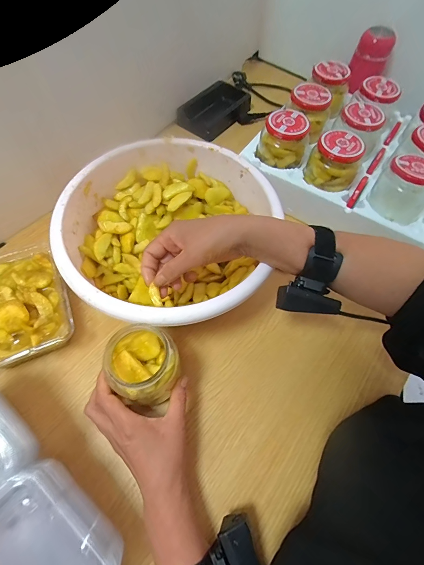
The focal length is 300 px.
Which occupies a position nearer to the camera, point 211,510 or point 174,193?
point 211,510

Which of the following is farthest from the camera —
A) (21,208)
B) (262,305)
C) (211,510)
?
(21,208)

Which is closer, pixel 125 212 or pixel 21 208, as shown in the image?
pixel 125 212

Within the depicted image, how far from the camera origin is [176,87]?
81.5cm

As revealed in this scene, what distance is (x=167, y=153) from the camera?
0.479m

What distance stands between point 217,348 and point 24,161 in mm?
545

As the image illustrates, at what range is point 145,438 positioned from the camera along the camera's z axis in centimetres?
31.6

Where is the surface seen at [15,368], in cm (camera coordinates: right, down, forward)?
(-27.0, 11.8, 40.6)

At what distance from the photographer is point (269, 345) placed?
1.420 ft

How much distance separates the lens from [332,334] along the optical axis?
44.8 centimetres

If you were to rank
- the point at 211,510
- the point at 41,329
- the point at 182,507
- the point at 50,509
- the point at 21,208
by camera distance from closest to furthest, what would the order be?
the point at 50,509 → the point at 182,507 → the point at 211,510 → the point at 41,329 → the point at 21,208

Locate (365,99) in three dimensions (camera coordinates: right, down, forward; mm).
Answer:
(282, -336, 542)

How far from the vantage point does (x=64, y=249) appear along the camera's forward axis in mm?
360

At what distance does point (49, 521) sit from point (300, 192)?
1.733 feet

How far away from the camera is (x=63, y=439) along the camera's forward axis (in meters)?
0.369

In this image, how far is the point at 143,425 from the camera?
32.2cm

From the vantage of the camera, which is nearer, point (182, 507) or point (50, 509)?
point (50, 509)

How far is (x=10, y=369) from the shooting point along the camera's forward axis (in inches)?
15.95

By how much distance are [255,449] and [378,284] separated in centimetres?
24.8

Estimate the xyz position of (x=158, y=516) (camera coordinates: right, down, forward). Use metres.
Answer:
(-0.053, 0.233, 0.293)

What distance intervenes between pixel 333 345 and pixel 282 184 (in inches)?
11.00

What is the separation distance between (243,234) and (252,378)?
211mm

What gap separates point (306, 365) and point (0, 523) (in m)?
0.372
